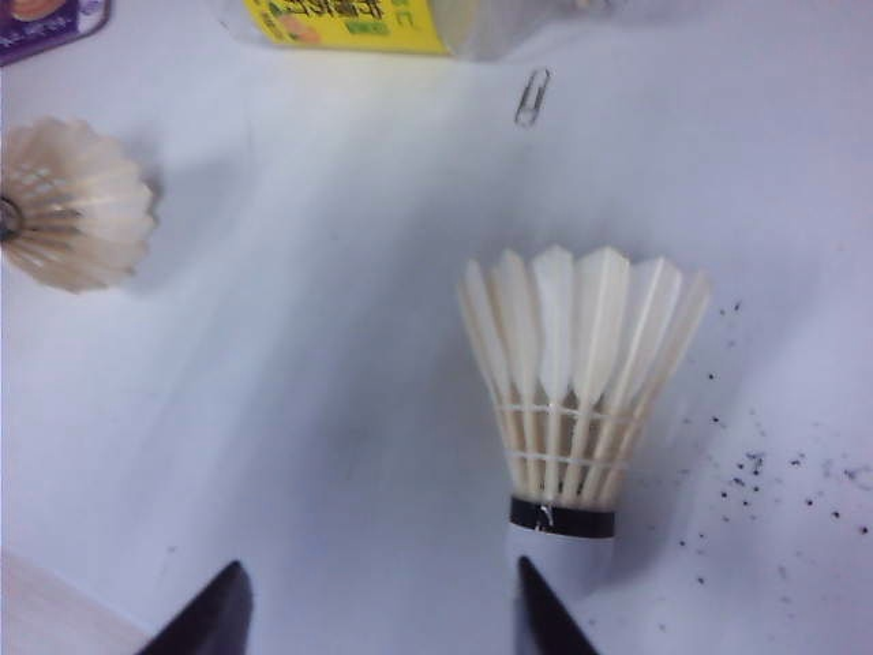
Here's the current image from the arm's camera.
Seen from the camera, to align the gripper with the badminton ball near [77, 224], should I move the gripper left or right?
left
In a sideways sweep starting at the far left edge of the camera view, does the gripper line up with the badminton ball after or before its current spot?
before
